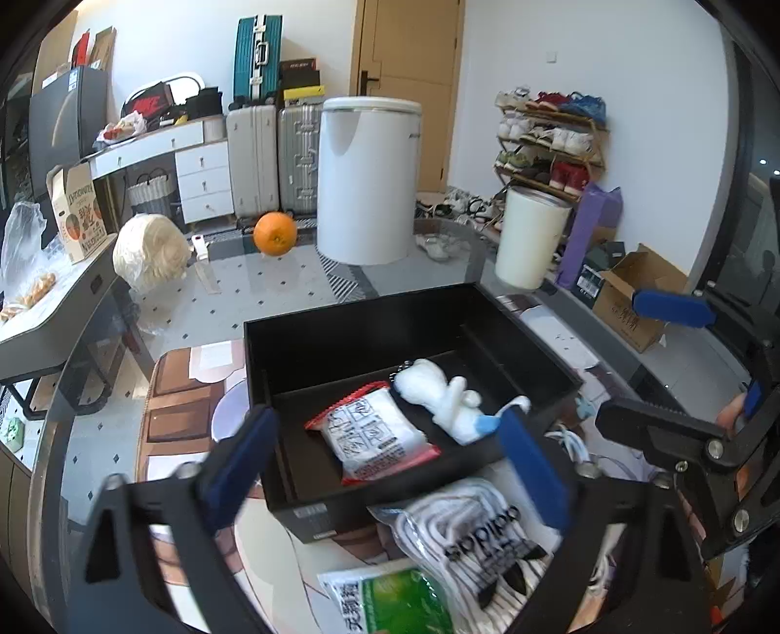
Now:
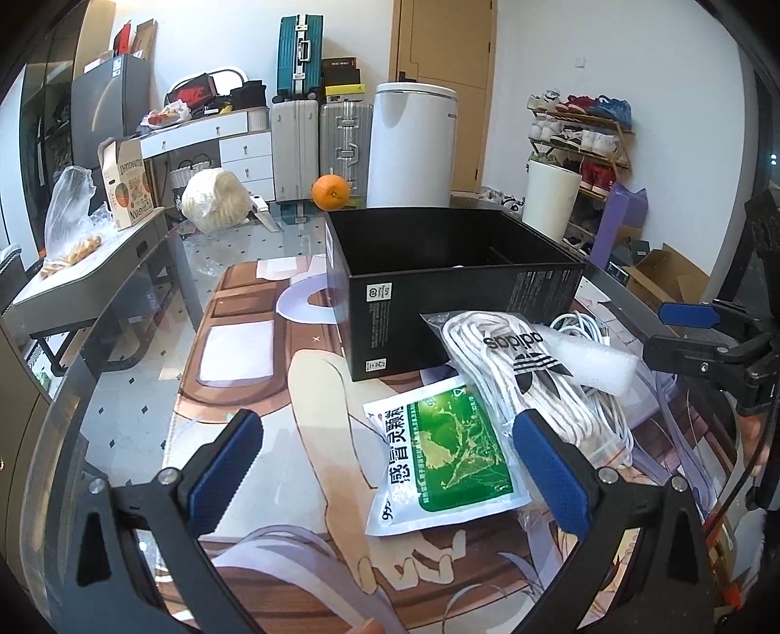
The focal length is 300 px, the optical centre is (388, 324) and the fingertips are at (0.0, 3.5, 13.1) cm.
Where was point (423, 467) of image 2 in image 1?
out of view
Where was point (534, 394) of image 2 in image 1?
[498, 601]
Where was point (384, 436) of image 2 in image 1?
[341, 612]
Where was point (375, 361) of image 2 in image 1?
[323, 533]
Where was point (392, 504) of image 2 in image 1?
out of view
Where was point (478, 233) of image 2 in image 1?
[446, 313]
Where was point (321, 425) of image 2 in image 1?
[276, 592]
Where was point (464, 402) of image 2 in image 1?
[422, 590]
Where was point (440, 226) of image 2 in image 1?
[397, 310]
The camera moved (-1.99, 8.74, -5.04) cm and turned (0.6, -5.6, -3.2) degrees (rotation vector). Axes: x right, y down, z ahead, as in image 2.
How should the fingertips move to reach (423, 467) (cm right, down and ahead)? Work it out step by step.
In image 1: out of view, so can't triangulate
Depth ~ 12.1 cm
Right of the camera ~ 1.6 cm
Down from the camera ~ 6.3 cm
Offset = (right, down, depth) - fingertips = (1.6, 6.3, 12.1) - (0.0, 3.5, 13.1) = (1.6, 2.8, -1.0) cm
Would closing now pinch that exact spot? no
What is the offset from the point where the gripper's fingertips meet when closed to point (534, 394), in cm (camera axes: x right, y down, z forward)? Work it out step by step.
In image 1: (498, 601)
Lens distortion: too large to triangulate
Depth ~ 12.4 cm
Right of the camera ~ 6.7 cm
Down from the camera ~ 3.2 cm
Offset = (right, down, depth) - fingertips = (6.7, 3.2, 12.4) - (0.0, 3.5, 13.1) = (6.7, -0.3, -0.7) cm
Would closing now pinch that exact spot? no
